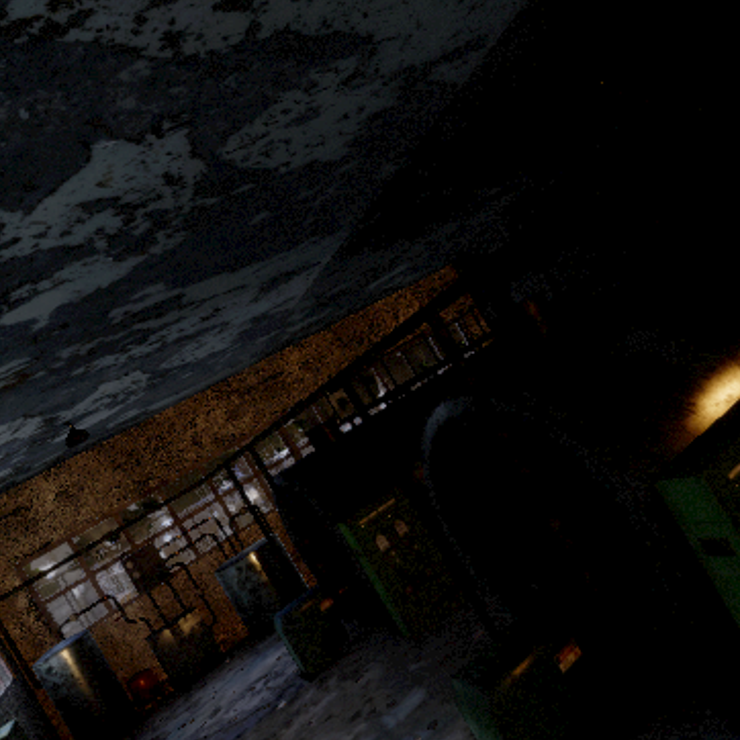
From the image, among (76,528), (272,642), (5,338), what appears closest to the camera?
(5,338)

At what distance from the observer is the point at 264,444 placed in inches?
2220

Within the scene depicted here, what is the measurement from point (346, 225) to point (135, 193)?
5.55 metres

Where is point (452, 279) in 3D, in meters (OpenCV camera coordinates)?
(3.23, -3.43, 24.79)

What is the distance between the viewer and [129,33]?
14.1 ft

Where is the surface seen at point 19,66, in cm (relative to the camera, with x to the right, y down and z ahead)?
(-209, -182, 409)

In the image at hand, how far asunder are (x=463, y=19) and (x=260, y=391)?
1567 centimetres

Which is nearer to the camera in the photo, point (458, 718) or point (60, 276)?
point (60, 276)

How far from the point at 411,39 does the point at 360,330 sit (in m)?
16.6

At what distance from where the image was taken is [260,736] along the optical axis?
1145 cm

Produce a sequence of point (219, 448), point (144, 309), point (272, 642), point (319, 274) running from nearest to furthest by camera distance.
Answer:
point (144, 309)
point (319, 274)
point (272, 642)
point (219, 448)

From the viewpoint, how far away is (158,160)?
5.99 metres

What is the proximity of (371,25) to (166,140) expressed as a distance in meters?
2.03

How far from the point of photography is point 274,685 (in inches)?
534

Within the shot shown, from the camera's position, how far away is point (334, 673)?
12273mm

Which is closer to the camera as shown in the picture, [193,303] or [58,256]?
[58,256]

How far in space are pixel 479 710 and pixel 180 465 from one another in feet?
49.8

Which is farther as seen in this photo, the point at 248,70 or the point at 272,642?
the point at 272,642

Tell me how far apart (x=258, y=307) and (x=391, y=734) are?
8376mm

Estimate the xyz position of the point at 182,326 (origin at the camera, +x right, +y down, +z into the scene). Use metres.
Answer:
(-3.28, -0.76, 11.84)

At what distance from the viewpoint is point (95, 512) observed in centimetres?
1848

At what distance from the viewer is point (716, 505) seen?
4.54 meters

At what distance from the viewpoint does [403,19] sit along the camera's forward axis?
235 inches
